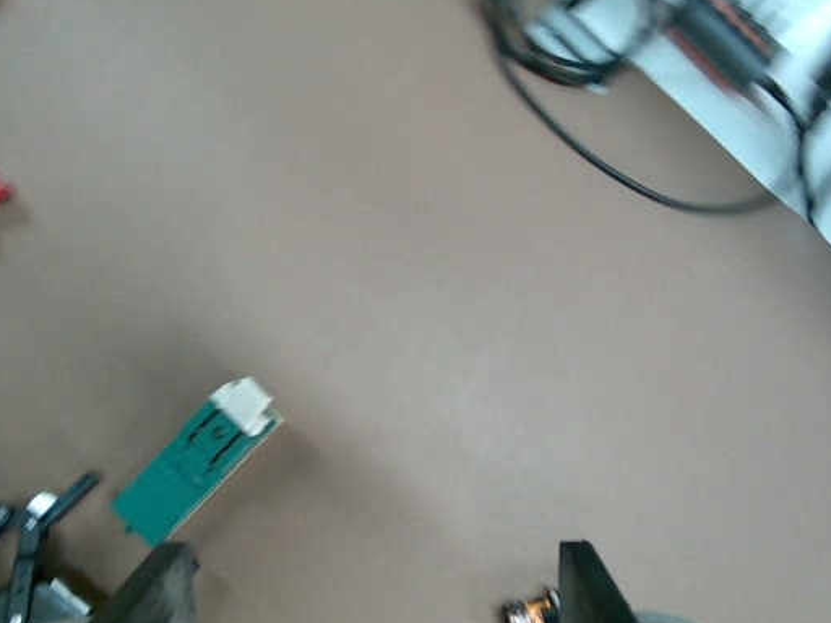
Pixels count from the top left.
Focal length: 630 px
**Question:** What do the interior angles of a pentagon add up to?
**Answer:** The interior angles of a pentagon add up to 540 degrees.

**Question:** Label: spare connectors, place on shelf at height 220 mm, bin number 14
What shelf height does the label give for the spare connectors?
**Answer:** The label gives a shelf height of 220 mm.

**Question:** Is the fingertip distance to the point @ (198, 458) shorter than 13 cm? True or false?
**Answer:** False

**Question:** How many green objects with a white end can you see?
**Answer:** Just one.

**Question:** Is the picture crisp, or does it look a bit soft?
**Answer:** A bit soft and blurry.

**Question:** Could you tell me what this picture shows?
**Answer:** A plain brownish surface seen from a robot's wrist or hand-held gripper, with a green and white block-like object at the lower left, black cables on a pale surface at the upper right, and dark gripper parts along the bottom edge.

